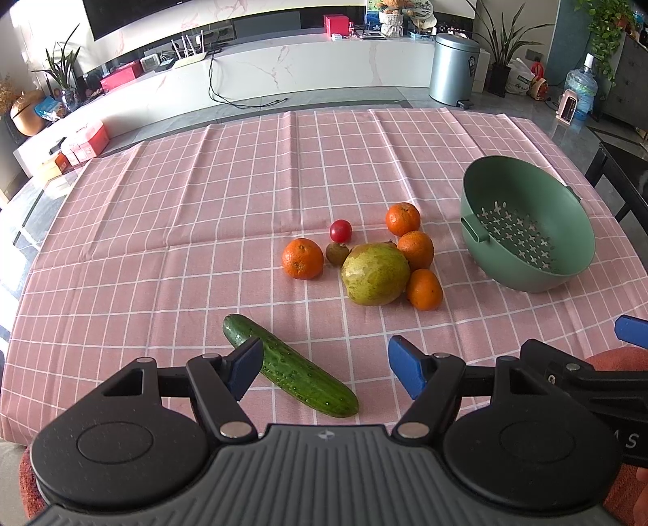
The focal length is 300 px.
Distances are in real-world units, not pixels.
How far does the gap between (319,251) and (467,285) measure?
0.176m

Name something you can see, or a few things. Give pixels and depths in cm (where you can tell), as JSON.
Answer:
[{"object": "metal bin", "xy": [454, 68], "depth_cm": 120.1}, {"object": "small kiwi", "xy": [337, 254]}, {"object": "pink checked tablecloth", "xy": [182, 226], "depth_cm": 39.4}, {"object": "red tomato", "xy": [340, 230], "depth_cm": 35.2}, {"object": "big green-yellow pear", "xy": [376, 274], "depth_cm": 27.5}, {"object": "empty green colander bowl", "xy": [527, 226], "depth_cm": 36.9}]

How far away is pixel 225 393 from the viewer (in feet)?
0.248

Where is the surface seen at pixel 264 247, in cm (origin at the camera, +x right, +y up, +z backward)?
(-7.5, 2.9, -36.8)

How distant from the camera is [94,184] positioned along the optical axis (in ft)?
1.621

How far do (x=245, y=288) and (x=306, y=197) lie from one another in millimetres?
157

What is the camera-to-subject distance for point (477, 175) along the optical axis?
343 mm

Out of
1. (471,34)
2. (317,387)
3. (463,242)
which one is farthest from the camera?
(471,34)

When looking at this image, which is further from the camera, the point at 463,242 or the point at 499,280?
the point at 463,242

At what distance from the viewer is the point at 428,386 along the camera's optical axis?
0.259 ft

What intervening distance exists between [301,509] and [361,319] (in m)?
0.275

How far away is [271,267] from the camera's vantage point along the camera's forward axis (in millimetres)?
351

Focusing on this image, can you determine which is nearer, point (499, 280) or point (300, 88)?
point (499, 280)

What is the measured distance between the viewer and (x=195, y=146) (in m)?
0.520

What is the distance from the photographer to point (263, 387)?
0.274 m

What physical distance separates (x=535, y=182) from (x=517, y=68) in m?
1.940

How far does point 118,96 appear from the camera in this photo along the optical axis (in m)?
1.244

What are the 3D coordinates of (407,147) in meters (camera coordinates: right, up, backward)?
(0.142, 0.213, -0.478)
